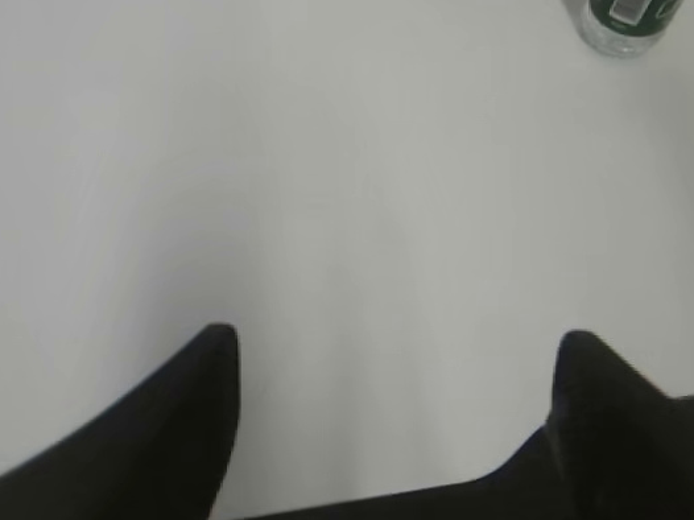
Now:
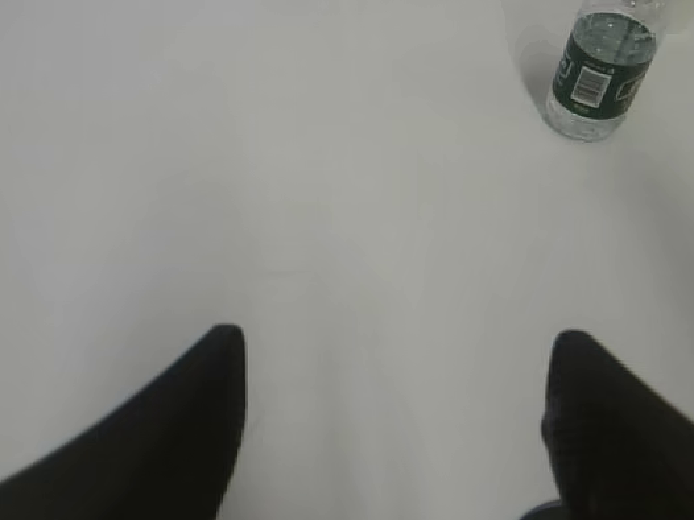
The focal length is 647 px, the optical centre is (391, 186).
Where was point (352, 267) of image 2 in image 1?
[382, 196]
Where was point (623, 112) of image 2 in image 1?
[663, 29]
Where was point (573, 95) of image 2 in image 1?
[611, 12]
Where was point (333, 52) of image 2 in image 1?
out of view
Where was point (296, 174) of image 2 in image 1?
[323, 99]
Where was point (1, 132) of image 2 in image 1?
[27, 56]
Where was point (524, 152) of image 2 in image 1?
[556, 71]
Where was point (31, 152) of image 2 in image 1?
[58, 77]
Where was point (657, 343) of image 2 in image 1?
[681, 272]
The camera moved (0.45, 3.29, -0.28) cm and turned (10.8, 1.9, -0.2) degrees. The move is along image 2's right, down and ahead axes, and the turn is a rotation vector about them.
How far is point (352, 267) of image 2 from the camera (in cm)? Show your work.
Same point in image 1: (382, 196)
Lens distortion: small
Corrected for the turn = (382, 196) rotated by (-10.8, -1.9, 0.2) degrees = (360, 320)
Disparity in y = 320 - 267 = 53 px
Pixels from centre = 320 - 186 = 134 px
Depth = (focal length * move down - pixels from centre * move ahead) / disparity = (647 * 3.29 - 134 * (-0.28)) / 53 = (2128.63 - (-37.52)) / 53 = 2166.15 / 53 = 40.9 cm
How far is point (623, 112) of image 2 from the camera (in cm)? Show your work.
Same point in image 1: (663, 29)
Lens distortion: small
Corrected for the turn = (663, 29) rotated by (-10.8, -1.9, 0.2) degrees = (632, 156)
Disparity in y = 156 - 112 = 44 px
Pixels from centre = 156 - 186 = -30 px
Depth = (focal length * move down - pixels from centre * move ahead) / disparity = (647 * 3.29 - (-30) * (-0.28)) / 44 = (2128.63 - 8.4) / 44 = 2120.23 / 44 = 48.2 cm
